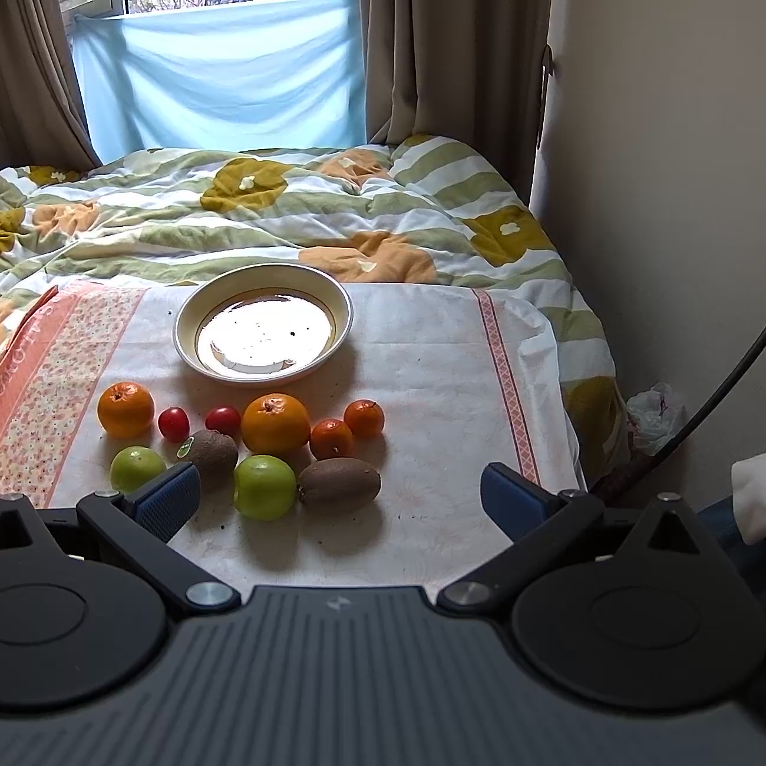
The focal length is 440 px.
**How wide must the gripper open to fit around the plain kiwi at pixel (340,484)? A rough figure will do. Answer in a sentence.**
I'd estimate 46 millimetres.

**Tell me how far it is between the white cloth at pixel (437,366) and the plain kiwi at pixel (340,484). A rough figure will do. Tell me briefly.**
Looks like 192 millimetres.

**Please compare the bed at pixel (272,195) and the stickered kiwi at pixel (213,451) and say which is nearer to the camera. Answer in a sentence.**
The stickered kiwi is closer to the camera.

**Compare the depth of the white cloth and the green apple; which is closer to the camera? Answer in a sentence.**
The green apple is in front.

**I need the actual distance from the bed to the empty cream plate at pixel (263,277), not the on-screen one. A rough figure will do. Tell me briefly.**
~595 millimetres

